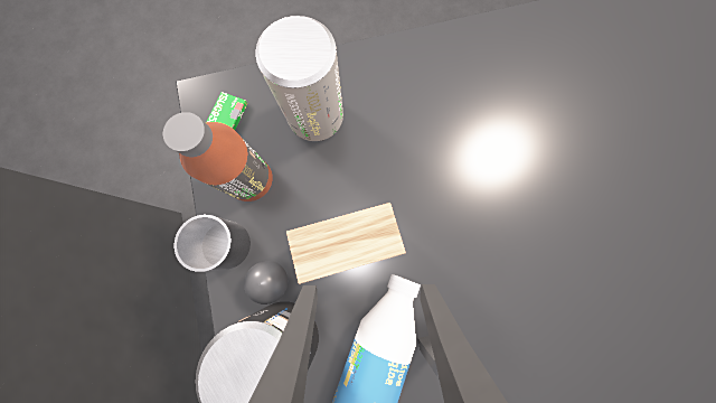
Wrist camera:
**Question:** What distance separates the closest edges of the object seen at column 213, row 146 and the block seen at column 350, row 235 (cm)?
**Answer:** 6.9

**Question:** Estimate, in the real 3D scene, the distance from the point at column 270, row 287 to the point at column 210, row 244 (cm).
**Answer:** 9.4

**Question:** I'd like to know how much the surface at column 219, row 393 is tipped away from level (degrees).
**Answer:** 0

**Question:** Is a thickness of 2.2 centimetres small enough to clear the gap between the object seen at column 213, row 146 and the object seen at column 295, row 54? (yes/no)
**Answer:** yes

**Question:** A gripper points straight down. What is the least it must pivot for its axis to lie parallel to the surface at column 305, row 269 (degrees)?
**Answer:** 90

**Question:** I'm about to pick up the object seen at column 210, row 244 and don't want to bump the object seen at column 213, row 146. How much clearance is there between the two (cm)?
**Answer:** 2.5

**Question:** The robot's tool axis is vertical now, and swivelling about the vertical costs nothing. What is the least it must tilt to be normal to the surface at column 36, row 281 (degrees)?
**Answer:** 90

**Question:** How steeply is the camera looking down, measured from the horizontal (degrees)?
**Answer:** 79

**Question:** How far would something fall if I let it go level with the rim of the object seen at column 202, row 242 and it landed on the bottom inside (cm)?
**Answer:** 4.7

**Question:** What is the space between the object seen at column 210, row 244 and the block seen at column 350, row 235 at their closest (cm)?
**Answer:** 6.1

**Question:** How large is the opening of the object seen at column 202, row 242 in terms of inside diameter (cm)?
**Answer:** 4.8

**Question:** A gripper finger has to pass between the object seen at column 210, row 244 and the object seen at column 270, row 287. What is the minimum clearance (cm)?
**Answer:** 1.8

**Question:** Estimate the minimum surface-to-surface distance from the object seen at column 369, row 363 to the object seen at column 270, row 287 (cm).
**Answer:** 8.2

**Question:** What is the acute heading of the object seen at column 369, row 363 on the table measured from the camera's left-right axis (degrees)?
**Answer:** 69

